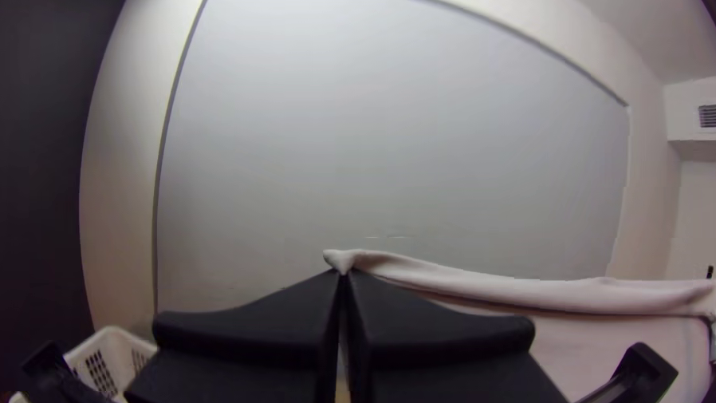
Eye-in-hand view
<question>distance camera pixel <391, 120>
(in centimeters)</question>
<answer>Roughly 76.3 cm.</answer>
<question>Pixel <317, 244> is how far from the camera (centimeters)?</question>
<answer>Roughly 80.2 cm.</answer>
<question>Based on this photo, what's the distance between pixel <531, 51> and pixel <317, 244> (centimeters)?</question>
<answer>Roughly 99.9 cm.</answer>
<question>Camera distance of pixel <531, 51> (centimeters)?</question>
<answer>Roughly 73.1 cm.</answer>
